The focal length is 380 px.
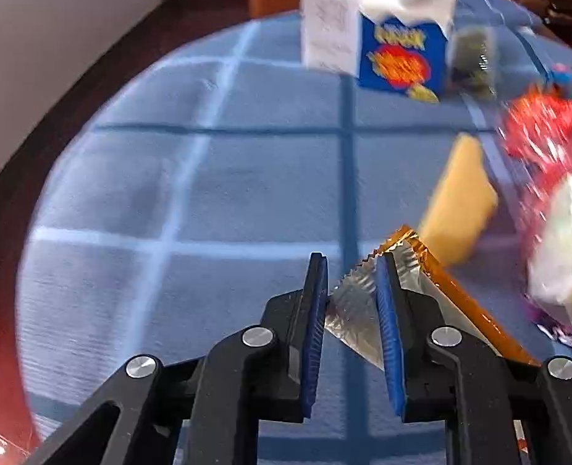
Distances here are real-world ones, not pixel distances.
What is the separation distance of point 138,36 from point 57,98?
2.219 feet

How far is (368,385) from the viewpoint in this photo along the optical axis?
0.515 feet

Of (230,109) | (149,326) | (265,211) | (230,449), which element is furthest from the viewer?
(230,109)

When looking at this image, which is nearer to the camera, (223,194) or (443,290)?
(443,290)

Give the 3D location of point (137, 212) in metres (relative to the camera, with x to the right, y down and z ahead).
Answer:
(-0.092, -0.010, 0.224)

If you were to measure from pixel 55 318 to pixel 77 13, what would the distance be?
1722 millimetres

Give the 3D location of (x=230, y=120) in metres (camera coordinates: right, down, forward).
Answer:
(-0.044, -0.083, 0.279)

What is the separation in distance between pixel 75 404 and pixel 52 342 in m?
0.037

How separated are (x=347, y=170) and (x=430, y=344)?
177 millimetres

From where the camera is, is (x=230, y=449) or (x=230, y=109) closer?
(x=230, y=449)

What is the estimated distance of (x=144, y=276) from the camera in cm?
19.6

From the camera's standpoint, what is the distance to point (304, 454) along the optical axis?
5.43 inches

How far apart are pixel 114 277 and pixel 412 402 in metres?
0.174

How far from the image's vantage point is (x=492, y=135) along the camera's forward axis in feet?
0.823

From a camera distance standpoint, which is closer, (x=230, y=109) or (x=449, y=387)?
(x=449, y=387)

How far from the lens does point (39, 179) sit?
47.06 inches

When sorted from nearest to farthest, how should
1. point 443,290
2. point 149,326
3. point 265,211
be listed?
1. point 443,290
2. point 149,326
3. point 265,211

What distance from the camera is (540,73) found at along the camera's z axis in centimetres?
29.5

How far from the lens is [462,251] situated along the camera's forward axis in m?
0.176

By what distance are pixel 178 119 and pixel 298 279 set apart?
0.167 m

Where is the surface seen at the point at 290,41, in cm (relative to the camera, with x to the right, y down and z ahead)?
(-0.1, -19.2, 35.4)

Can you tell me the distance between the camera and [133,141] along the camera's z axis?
10.44 inches

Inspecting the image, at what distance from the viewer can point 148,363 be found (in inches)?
2.94
